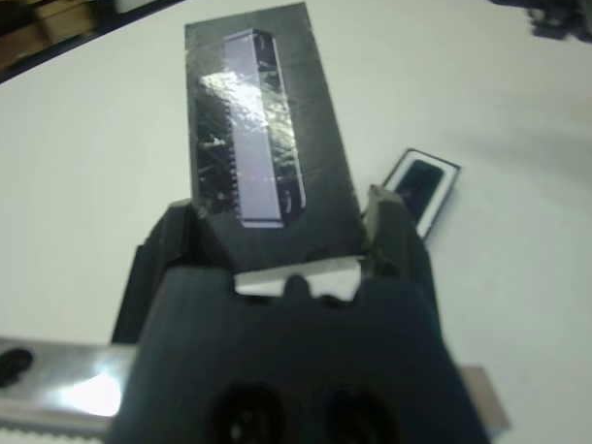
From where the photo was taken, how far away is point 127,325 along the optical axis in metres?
0.063

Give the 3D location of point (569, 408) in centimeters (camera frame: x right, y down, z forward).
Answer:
(17.0, 11.6, 18.1)

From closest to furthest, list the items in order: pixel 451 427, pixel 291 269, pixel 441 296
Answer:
pixel 451 427 → pixel 291 269 → pixel 441 296

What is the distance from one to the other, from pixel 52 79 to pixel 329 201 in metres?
0.605

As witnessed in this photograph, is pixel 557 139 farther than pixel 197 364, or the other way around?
pixel 557 139

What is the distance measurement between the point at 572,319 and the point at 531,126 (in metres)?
0.229

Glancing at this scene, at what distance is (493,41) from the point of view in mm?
459

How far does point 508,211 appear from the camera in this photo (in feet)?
0.891

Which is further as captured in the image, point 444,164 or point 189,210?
point 444,164

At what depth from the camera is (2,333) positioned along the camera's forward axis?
20.1cm

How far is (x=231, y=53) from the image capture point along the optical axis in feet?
0.395

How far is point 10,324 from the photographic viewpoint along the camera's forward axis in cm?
20.7

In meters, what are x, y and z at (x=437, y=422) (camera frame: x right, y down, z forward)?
(0.019, 0.027, 0.039)

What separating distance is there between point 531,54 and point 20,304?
2.263 feet

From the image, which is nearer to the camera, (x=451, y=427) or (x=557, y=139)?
(x=451, y=427)

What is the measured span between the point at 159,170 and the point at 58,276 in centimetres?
14.2

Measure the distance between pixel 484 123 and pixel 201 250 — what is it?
0.374 m

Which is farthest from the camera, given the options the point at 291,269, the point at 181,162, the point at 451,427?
the point at 181,162

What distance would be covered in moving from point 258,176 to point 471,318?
0.200 m

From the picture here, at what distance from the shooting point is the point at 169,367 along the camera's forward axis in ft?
0.135

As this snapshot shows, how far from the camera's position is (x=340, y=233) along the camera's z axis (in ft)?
0.310

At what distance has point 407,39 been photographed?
1.534 ft

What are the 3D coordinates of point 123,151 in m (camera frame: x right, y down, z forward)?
(-0.209, -0.086, 0.334)
